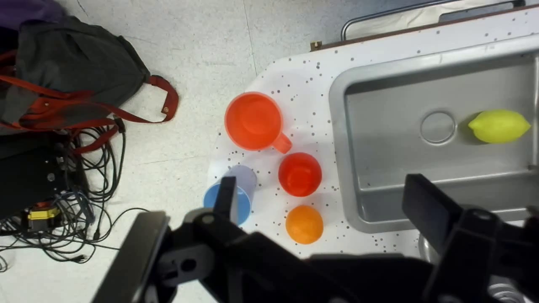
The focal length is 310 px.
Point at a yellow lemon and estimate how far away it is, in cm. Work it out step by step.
Location: (500, 126)
Edge pixels: (499, 109), (499, 143)
Apparent span = 143 - 109 = 34 px
Actual span ≈ 3.6 cm
Depth = focal length × actual span / apparent span = 310 × 3.6 / 34 = 32.8 cm
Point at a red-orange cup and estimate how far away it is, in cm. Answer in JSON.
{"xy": [254, 120], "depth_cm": 33.6}
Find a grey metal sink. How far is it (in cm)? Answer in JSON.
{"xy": [391, 147], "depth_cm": 37.7}
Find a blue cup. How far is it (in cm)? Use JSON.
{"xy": [248, 183], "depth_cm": 32.4}
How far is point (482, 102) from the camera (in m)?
0.349
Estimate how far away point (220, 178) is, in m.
0.365
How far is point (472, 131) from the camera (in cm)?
35.7
